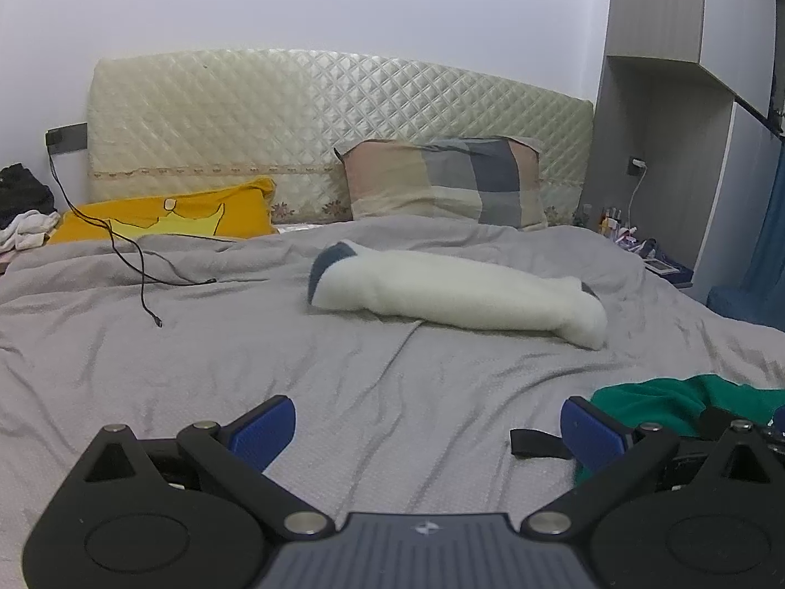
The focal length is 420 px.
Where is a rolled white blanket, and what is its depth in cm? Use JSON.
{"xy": [458, 294], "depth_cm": 70.7}
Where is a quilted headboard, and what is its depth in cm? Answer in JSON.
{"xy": [319, 123], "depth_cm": 116.7}
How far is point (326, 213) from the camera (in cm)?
129.0
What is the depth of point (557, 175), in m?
1.525
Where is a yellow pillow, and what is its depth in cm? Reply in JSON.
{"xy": [170, 217], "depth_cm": 90.7}
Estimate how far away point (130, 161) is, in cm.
96.8
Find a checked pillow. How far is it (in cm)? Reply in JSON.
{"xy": [444, 181], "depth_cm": 122.4}
